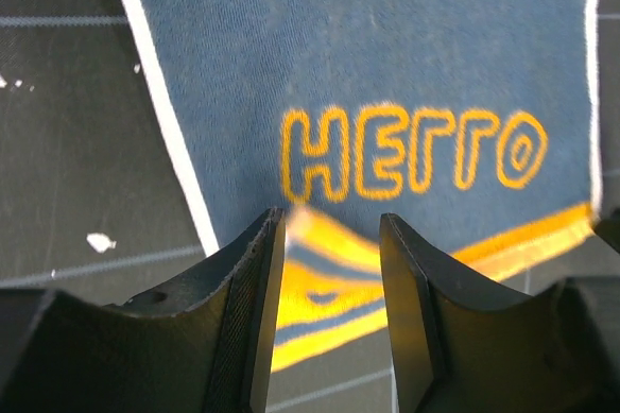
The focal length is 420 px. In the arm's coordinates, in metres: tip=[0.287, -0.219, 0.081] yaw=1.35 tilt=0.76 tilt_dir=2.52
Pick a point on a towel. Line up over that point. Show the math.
Towel: pixel (350, 69)
Going straight down, the gripper lands at: (286, 185)
Gap right in the image ≈ 0.034 m
Gap up in the image ≈ 0.057 m
Image right, in the arm's axes = (cos(yaw), sin(yaw)) = (cos(1.35), sin(1.35)) = (0.219, 0.976)
Image up, in the arm's axes = (-sin(yaw), cos(yaw)) = (-0.976, 0.219)
Move = gap right × image right + gap up × image up = 0.034 × (0.219, 0.976) + 0.057 × (-0.976, 0.219) = (-0.048, 0.046) m
Target = tip + move = (0.287, -0.219) + (-0.048, 0.046) = (0.239, -0.173) m
Distance to move = √((-0.048)² + 0.046²) = 0.066 m
Lined up before moving (within 0.02 m)? 0.066 ≥ 0.02, so no
